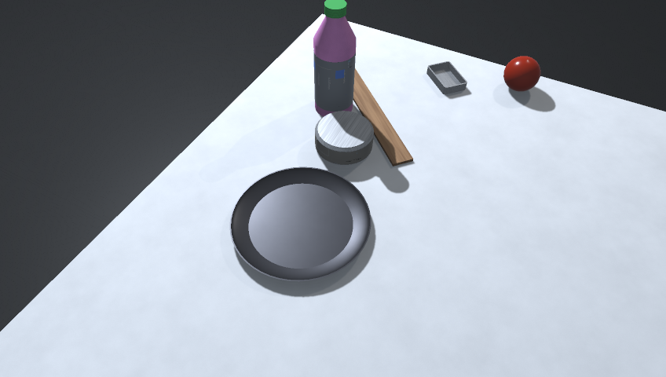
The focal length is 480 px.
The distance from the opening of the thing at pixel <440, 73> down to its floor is 1.2 centimetres.
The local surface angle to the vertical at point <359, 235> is 68 deg.
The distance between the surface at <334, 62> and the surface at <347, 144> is 11.8 centimetres.
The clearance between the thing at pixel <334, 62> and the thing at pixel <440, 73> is 15.1 centimetres.
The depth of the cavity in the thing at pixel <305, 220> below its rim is 0.9 centimetres.
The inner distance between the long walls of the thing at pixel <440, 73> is 3.9 centimetres.
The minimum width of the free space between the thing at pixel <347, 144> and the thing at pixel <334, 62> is 1.9 centimetres.
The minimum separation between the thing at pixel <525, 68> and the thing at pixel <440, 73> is 6.0 centimetres.
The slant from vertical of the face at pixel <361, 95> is 90 deg.
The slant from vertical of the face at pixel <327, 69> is 0 deg.
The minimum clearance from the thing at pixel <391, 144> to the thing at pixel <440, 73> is 11.5 centimetres.
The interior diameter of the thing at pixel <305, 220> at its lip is 17.6 centimetres.
